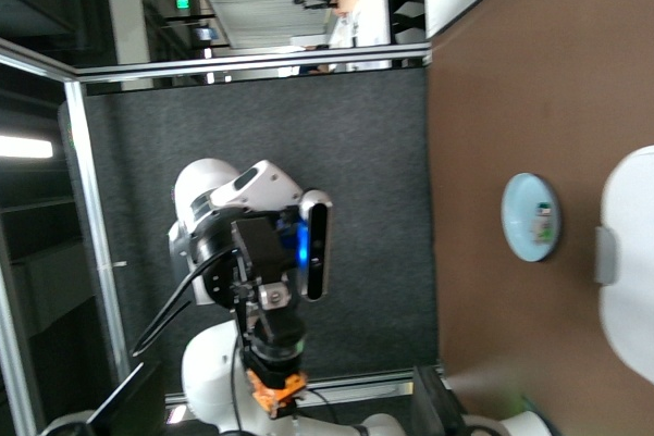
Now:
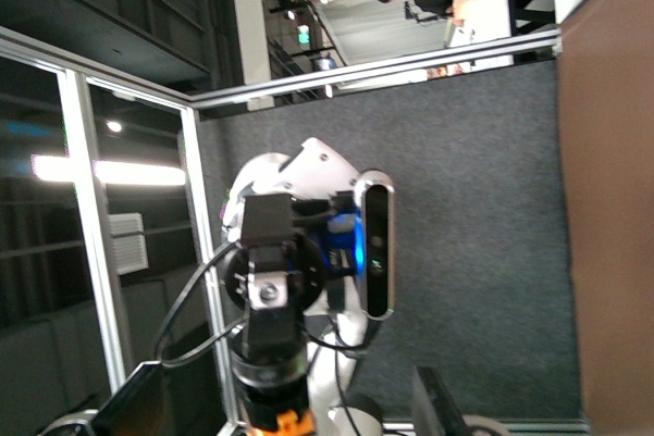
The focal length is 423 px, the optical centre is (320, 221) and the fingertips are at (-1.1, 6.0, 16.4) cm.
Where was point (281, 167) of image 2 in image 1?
[236, 184]
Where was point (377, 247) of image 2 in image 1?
[317, 248]
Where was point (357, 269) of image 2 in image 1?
[299, 264]
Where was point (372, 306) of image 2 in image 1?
[312, 292]
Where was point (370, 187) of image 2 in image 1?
[315, 205]
